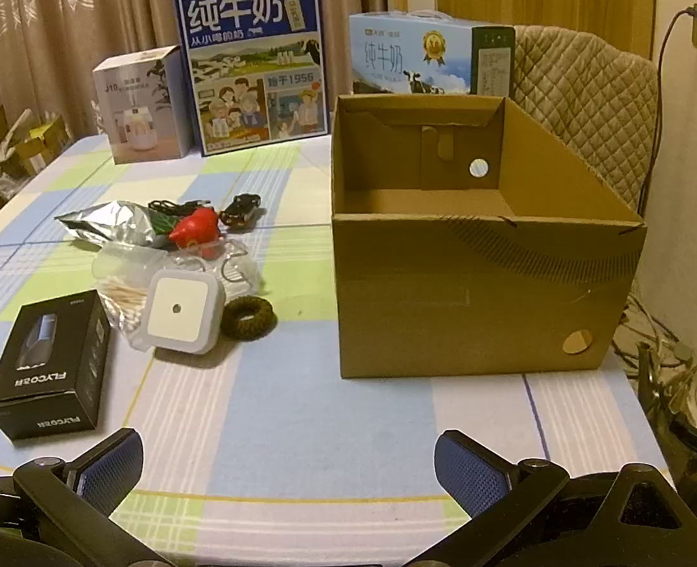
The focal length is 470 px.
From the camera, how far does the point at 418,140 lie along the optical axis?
1.872ft

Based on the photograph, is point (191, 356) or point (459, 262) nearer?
point (459, 262)

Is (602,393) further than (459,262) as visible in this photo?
Yes

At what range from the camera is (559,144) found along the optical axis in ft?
1.32

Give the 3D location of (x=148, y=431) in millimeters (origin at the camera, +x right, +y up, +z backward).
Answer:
(-139, -104, -305)

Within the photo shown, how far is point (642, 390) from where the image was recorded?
0.58 m

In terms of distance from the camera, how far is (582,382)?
0.33 metres

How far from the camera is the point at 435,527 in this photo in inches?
9.81

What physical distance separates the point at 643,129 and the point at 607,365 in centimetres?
76.5

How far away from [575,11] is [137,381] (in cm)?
99.2

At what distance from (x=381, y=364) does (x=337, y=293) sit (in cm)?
6.9

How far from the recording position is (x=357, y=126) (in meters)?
0.56

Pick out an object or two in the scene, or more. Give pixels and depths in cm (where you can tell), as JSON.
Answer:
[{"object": "dark ring", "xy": [248, 317]}, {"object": "padded chair", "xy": [583, 94], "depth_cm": 82.5}, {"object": "black FLYCO box", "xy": [49, 367], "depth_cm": 29.4}, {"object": "white square night light", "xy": [181, 316], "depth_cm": 35.7}]

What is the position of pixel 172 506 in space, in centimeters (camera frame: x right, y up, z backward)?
(-10.6, -13.7, -25.7)

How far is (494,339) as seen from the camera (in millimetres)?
323

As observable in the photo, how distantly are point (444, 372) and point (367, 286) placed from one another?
9.5 centimetres

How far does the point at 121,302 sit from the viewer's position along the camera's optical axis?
16.03 inches

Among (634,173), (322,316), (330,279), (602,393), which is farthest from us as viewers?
(634,173)
